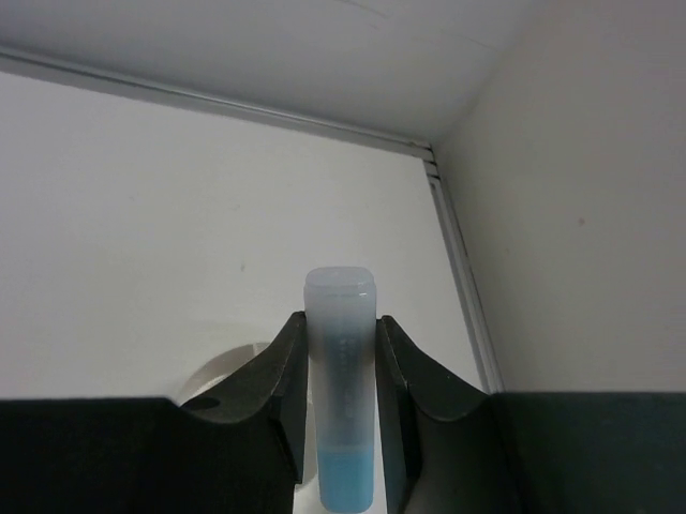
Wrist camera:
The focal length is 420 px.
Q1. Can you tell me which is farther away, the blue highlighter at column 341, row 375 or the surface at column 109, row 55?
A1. surface at column 109, row 55

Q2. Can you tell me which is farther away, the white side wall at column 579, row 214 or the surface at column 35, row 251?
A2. white side wall at column 579, row 214

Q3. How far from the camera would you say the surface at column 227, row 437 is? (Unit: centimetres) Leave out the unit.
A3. 4.5

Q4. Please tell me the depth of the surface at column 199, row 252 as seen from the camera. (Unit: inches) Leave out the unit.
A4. 17.0

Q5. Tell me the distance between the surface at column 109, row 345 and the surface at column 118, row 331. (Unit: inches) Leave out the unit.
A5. 0.5

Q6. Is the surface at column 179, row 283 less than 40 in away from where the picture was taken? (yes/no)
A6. Yes.

